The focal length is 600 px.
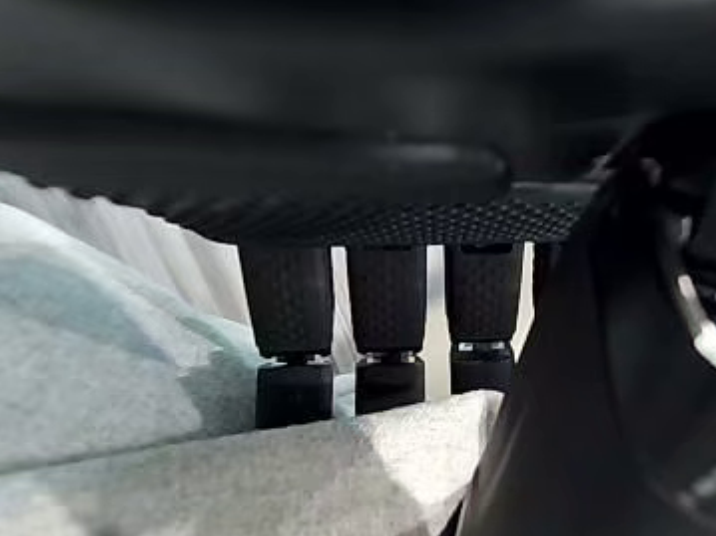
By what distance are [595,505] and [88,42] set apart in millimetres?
67

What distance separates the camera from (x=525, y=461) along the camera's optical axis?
7.2 cm

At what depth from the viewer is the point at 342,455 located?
0.119 meters

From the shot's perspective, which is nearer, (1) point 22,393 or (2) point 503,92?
(2) point 503,92

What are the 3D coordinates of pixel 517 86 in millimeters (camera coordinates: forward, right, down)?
(55, 15, -17)

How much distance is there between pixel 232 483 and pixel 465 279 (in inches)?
2.45

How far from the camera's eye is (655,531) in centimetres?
5.7

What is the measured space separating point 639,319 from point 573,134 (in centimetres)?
2.0

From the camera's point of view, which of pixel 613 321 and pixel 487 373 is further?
pixel 487 373

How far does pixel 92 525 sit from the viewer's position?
121 millimetres

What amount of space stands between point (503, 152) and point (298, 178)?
0.021m

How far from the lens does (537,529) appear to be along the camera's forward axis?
70 mm

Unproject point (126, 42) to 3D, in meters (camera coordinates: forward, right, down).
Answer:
(0.060, -0.020, -0.020)

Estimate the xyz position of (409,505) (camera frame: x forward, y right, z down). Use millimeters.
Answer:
(110, 10, 44)

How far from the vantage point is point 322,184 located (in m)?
0.065

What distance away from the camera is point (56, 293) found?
0.528ft

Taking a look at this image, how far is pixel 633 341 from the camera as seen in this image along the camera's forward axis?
56 mm

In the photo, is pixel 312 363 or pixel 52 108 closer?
pixel 52 108

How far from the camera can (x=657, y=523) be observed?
5.7 cm

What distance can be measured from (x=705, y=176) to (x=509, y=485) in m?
0.045
